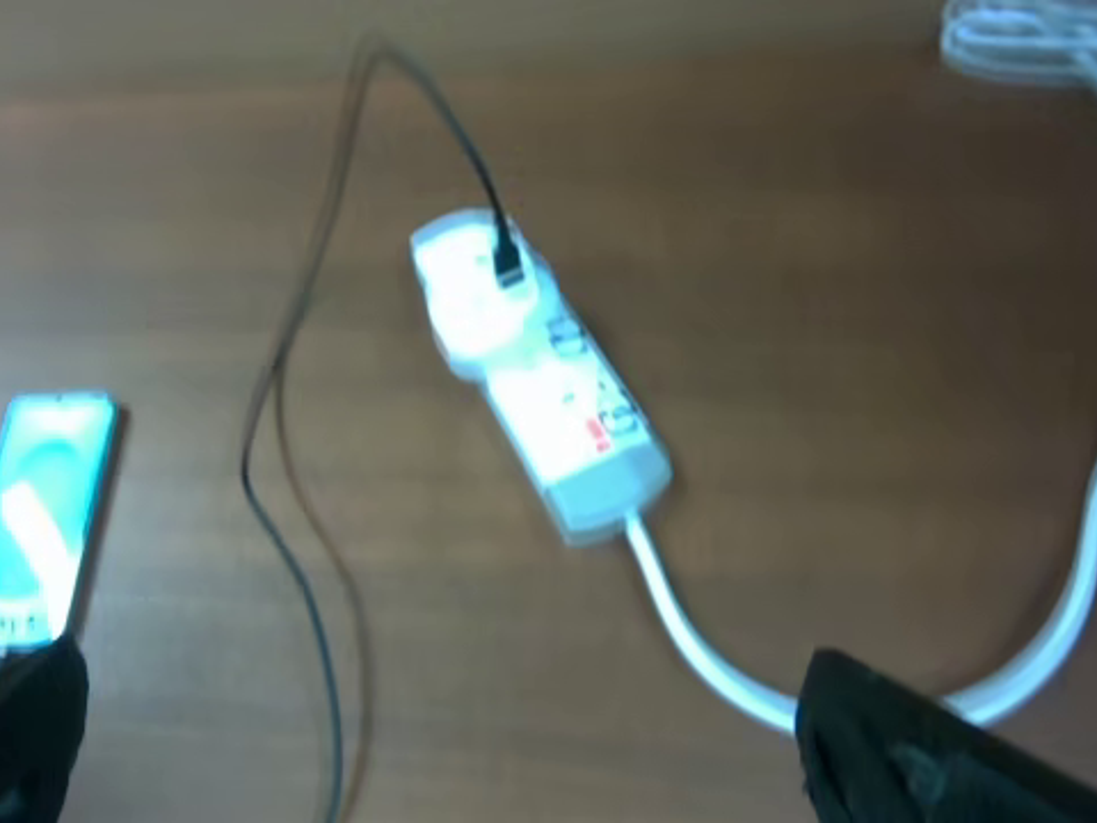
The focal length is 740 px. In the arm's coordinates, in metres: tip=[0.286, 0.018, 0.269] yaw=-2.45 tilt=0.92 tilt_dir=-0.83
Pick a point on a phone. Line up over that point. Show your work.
Phone: at (37, 524)
Going straight down, the gripper lands at: (478, 773)
Offset right in the image ~ -0.244 m
Offset up in the image ~ 0.122 m
Image right, in the arm's axes = (cos(yaw), sin(yaw)) = (cos(-2.45), sin(-2.45)) = (-0.770, -0.638)
Image up, in the arm's axes = (-sin(yaw), cos(yaw)) = (0.638, -0.770)
Move = offset right * image right + offset up * image up = -0.244 * (-0.770, -0.638) + 0.122 * (0.638, -0.770) = (0.266, 0.062) m
Target = tip + move = (0.286, 0.018) + (0.266, 0.062) = (0.552, 0.080) m
Distance to move = sqrt(0.266**2 + 0.062**2) = 0.273 m
Lined up to begin with (within 0.02 m)? 0.273 >= 0.02, so no
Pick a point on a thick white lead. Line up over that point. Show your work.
Thick white lead: at (1091, 549)
Going straight down, the gripper lands at: (478, 773)
Offset right in the image ~ 0.302 m
Offset up in the image ~ 0.100 m
Image right, in the arm's axes = (cos(yaw), sin(yaw)) = (cos(-2.45), sin(-2.45)) = (-0.770, -0.638)
Image up, in the arm's axes = (-sin(yaw), cos(yaw)) = (0.638, -0.770)
Move = offset right * image right + offset up * image up = 0.302 * (-0.770, -0.638) + 0.100 * (0.638, -0.770) = (-0.169, -0.270) m
Target = tip + move = (0.286, 0.018) + (-0.169, -0.270) = (0.117, -0.252) m
Distance to move = sqrt((-0.169)**2 + (-0.270)**2) = 0.319 m
Lined up to begin with (within 0.02 m)? 0.319 >= 0.02, so no
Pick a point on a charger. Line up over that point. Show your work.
Charger: at (478, 296)
Going straight down, the gripper lands at: (478, 773)
Offset right in the image ~ 0.004 m
Offset up in the image ~ 0.228 m
Image right, in the arm's axes = (cos(yaw), sin(yaw)) = (cos(-2.45), sin(-2.45)) = (-0.770, -0.638)
Image up, in the arm's axes = (-sin(yaw), cos(yaw)) = (0.638, -0.770)
Move = offset right * image right + offset up * image up = 0.004 * (-0.770, -0.638) + 0.228 * (0.638, -0.770) = (0.142, -0.178) m
Target = tip + move = (0.286, 0.018) + (0.142, -0.178) = (0.428, -0.160) m
Distance to move = sqrt(0.142**2 + (-0.178)**2) = 0.228 m
Lined up to begin with (within 0.02 m)? 0.228 >= 0.02, so no
